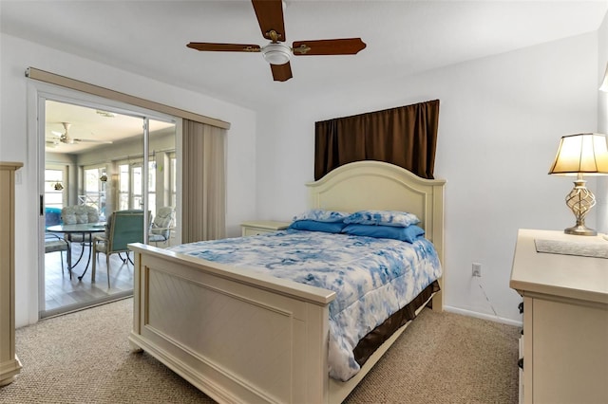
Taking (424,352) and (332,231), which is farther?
(332,231)

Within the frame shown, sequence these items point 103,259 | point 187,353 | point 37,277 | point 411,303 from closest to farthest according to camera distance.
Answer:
point 187,353
point 411,303
point 37,277
point 103,259

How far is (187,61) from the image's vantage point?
280 cm

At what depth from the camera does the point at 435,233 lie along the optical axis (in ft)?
9.33

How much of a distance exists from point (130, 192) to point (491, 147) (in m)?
3.77

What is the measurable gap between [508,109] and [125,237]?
13.2 ft

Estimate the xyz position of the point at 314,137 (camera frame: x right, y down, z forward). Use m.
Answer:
(0.14, -0.82, 3.79)

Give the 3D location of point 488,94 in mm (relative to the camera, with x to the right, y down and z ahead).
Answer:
(1671, -975, 2676)

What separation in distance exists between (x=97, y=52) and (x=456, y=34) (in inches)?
119

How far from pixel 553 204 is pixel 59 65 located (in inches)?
170

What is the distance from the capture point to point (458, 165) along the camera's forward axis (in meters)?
2.82

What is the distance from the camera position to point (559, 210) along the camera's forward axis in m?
2.37

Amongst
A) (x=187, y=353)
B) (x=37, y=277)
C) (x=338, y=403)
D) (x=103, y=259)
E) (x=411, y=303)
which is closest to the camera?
(x=338, y=403)

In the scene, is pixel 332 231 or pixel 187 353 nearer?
pixel 187 353

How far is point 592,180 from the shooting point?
90.1 inches

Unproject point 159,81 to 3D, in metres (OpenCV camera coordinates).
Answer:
(-1.59, -1.33, 3.25)

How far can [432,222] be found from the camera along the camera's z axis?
285 cm

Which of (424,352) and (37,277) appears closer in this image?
(424,352)

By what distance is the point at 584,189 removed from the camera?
6.12 feet

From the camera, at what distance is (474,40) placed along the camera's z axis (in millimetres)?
2398

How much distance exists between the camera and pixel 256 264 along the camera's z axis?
1.70 metres

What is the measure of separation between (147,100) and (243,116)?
141 cm

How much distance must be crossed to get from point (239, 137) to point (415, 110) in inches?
94.8
